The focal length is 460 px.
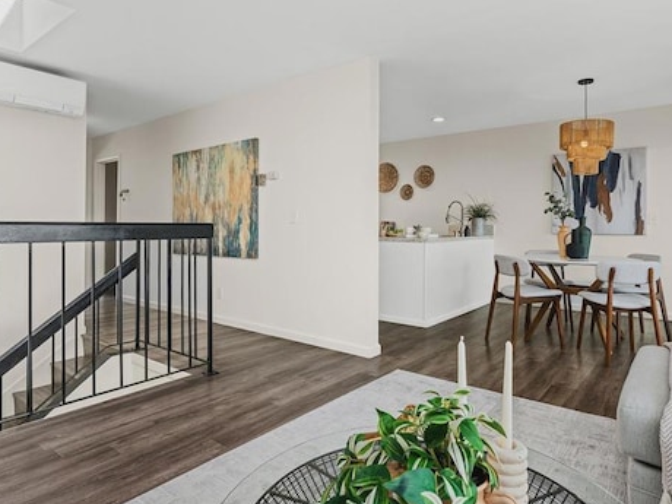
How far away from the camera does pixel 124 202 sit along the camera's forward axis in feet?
21.3

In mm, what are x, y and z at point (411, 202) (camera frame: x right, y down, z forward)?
(1198, -786, 7110)

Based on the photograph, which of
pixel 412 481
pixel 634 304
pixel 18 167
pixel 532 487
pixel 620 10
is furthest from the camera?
pixel 18 167

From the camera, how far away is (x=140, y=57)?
3.79 metres

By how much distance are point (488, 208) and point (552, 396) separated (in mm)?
3784

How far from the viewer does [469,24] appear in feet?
9.75

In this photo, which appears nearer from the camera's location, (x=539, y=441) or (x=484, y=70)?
(x=539, y=441)

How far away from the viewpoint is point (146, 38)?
11.2 ft

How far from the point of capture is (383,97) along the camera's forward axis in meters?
4.78

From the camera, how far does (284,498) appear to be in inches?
41.6

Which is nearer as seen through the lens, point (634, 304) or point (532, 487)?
point (532, 487)

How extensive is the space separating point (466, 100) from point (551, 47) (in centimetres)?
148

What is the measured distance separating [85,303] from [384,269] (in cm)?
283

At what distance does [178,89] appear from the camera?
4648 millimetres

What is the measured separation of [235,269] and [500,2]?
3478 millimetres

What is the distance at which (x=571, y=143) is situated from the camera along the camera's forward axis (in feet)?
12.3

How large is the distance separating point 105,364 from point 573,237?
435 centimetres

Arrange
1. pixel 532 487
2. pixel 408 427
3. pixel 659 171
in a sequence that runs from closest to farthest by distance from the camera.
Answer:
1. pixel 408 427
2. pixel 532 487
3. pixel 659 171

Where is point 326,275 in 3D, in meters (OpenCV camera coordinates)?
(-0.07, 0.20, 4.02)

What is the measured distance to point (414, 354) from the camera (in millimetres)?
3729

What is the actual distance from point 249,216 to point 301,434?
282 cm

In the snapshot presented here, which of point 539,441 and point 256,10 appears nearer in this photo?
point 539,441

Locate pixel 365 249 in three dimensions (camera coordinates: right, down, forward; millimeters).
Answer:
(253, -27, 3737)
